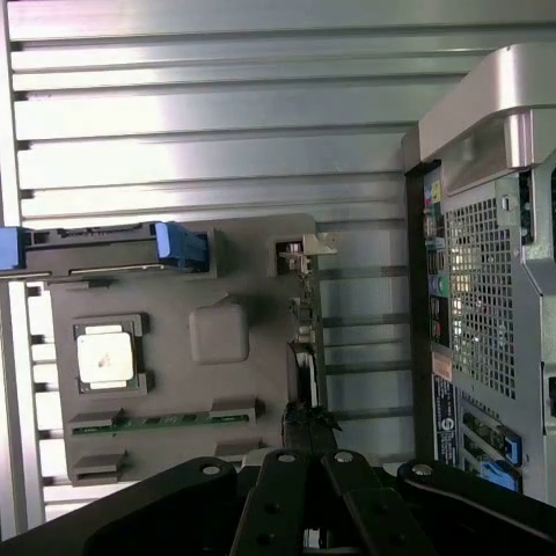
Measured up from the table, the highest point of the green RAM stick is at 3 cm.
